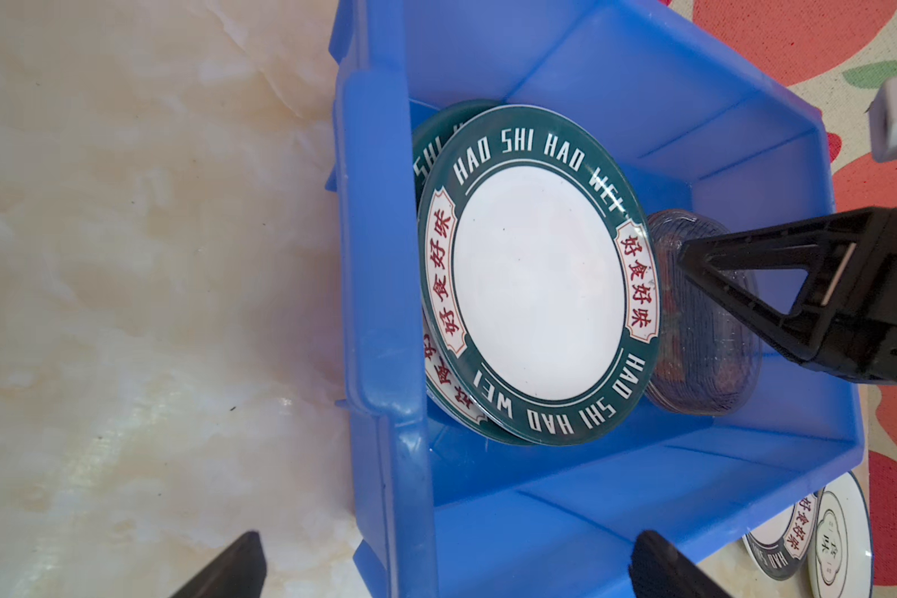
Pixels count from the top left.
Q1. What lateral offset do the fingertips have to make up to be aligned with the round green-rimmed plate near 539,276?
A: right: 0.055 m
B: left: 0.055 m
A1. A

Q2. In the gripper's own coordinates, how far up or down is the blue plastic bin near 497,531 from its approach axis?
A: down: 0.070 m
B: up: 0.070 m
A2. A

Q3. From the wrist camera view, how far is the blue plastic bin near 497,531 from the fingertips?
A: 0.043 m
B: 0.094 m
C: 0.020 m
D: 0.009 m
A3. B

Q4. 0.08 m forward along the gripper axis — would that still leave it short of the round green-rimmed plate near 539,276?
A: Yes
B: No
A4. A

